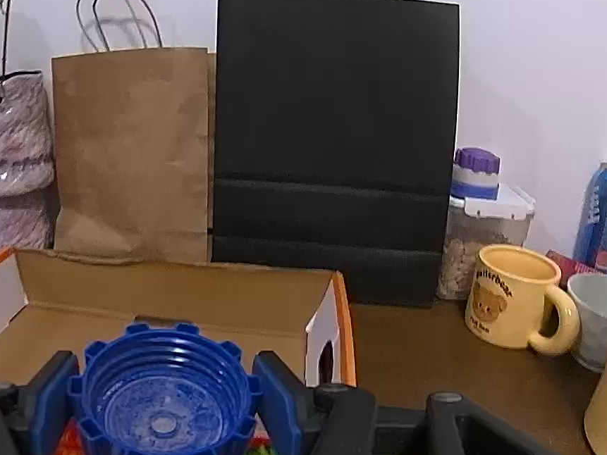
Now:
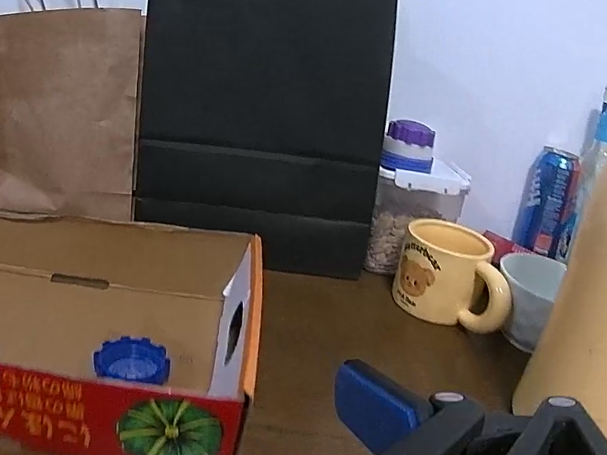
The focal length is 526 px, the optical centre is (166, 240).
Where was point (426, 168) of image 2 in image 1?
[493, 195]
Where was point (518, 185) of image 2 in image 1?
[578, 203]
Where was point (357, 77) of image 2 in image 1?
[424, 108]
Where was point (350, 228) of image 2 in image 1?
[422, 258]
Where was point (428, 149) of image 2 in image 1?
[494, 176]
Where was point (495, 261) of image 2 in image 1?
[562, 284]
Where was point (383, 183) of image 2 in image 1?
[453, 212]
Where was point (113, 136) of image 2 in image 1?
[186, 176]
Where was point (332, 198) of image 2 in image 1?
[404, 229]
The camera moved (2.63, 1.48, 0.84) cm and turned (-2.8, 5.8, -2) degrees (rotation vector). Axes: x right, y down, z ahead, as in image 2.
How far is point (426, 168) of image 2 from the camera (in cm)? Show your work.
Same point in image 1: (493, 195)
Lens distortion: too large to triangulate
Depth by eye ≈ 50.6 cm
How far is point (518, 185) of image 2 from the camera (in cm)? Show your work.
Same point in image 1: (578, 203)
Lens distortion: too large to triangulate
Depth by eye ≈ 58.2 cm
